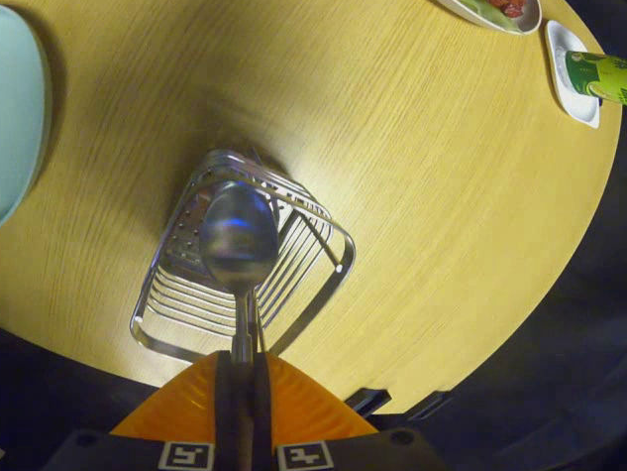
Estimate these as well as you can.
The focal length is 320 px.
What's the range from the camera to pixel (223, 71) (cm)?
about 17.0 centimeters
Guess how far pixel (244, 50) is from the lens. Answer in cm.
about 16.6 centimeters
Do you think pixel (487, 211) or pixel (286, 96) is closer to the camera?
pixel (286, 96)
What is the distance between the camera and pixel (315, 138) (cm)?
about 20.3 centimeters
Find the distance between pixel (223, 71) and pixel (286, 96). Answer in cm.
about 4.5 centimeters
